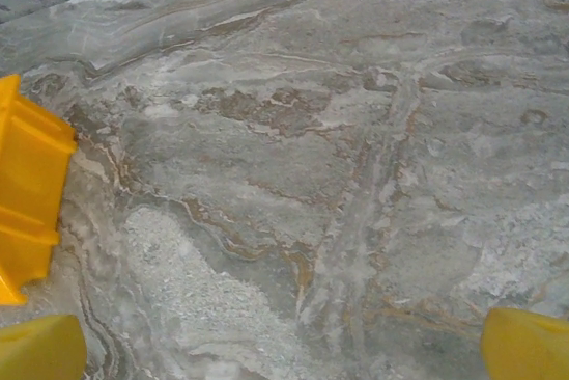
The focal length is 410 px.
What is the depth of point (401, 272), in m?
0.249
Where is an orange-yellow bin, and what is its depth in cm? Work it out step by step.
Position in the image: (9, 148)
Opposite edges: (11, 76), (11, 303)
Size in pixels = 303 − 76 = 227 px
Real size ≈ 18.2 cm
Depth = focal length × real size / size in pixels = 410 × 18.2 / 227 = 32.9 cm
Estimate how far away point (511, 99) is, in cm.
26.8
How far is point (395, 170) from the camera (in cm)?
27.6
